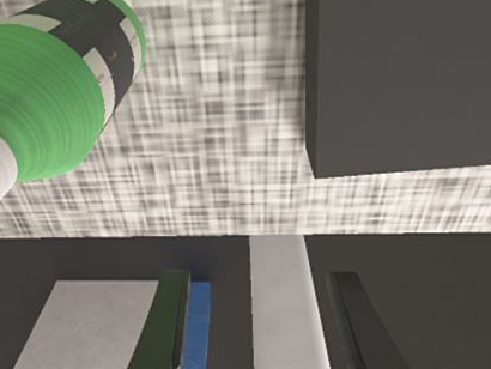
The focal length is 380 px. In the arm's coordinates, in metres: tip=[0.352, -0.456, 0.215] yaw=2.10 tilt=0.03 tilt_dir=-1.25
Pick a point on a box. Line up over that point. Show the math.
Box: pixel (429, 20)
Where the gripper would land: (247, 77)
Offset right in the picture ≈ 0.080 m
Offset up in the picture ≈ 0.042 m
Picture right, in the arm's axes = (cos(yaw), sin(yaw)) = (cos(2.10), sin(2.10)) = (-0.505, 0.863)
Picture up, in the arm's axes = (-sin(yaw), cos(yaw)) = (-0.863, -0.505)
Move = offset right × picture right + offset up × picture up = 0.080 × (-0.505, 0.863) + 0.042 × (-0.863, -0.505) = (-0.077, 0.048) m
Goal = tip + move = (0.352, -0.456) + (-0.077, 0.048) = (0.275, -0.408) m
Length of the move = √((-0.077)² + 0.048²) = 0.091 m
Lined up before the move (within 0.02 m)? 0.091 ≥ 0.02, so no
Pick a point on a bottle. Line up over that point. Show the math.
Bottle: pixel (18, 102)
Where the gripper would land: (247, 77)
Offset right in the picture ≈ -0.077 m
Offset up in the picture ≈ 0.035 m, ignoring height (the point only appears below the landing spot because of the viewpoint)
Picture right, in the arm's axes = (cos(yaw), sin(yaw)) = (cos(2.10), sin(2.10)) = (-0.505, 0.863)
Picture up, in the arm's axes = (-sin(yaw), cos(yaw)) = (-0.863, -0.505)
Move = offset right × picture right + offset up × picture up = -0.077 × (-0.505, 0.863) + 0.035 × (-0.863, -0.505) = (0.009, -0.084) m
Goal = tip + move = (0.352, -0.456) + (0.009, -0.084) = (0.361, -0.540) m
Length of the move = √(0.009² + (-0.084)²) = 0.084 m
Lined up before the move (within 0.02 m)? 0.084 ≥ 0.02, so no
